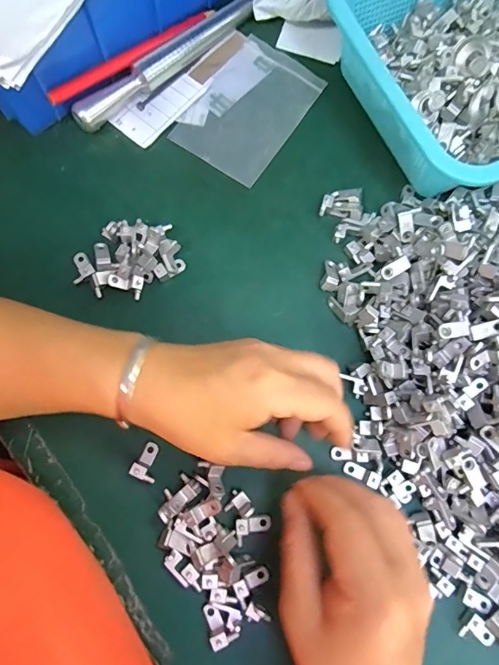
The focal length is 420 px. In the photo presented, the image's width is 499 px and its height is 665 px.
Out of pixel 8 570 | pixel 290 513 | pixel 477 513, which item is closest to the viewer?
pixel 8 570

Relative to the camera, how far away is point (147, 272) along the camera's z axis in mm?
305

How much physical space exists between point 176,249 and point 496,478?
265 millimetres

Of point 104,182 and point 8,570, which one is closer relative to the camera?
point 8,570

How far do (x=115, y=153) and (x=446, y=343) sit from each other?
0.288 metres

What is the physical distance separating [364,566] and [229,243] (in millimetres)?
225

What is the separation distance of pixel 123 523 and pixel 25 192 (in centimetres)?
25.3

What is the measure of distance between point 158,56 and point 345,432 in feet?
1.037

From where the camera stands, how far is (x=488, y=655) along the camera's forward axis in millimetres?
269

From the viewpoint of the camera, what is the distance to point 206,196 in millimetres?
329

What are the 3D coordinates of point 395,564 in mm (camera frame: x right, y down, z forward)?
(69, 110, 200)

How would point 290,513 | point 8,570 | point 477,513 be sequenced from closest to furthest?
point 8,570 → point 290,513 → point 477,513

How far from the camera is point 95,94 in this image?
0.322 meters

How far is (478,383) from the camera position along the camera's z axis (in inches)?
10.93

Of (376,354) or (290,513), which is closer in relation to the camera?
(290,513)

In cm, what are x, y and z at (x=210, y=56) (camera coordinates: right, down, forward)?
(-3.3, -23.3, 35.4)

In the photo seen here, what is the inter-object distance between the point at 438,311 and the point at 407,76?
177mm

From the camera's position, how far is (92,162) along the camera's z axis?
1.093ft

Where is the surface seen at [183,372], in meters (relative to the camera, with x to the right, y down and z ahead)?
(-0.035, 0.021, 0.224)

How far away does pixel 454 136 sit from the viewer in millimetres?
306

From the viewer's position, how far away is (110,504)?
27.7cm

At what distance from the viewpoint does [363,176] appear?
1.120 feet

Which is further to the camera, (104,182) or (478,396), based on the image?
(104,182)
